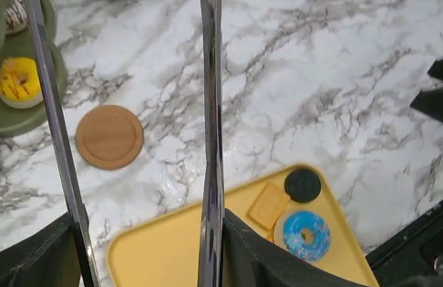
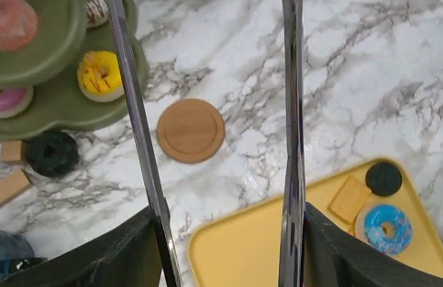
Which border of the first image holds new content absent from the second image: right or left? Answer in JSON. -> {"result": "right"}
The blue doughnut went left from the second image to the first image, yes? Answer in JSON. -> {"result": "yes"}
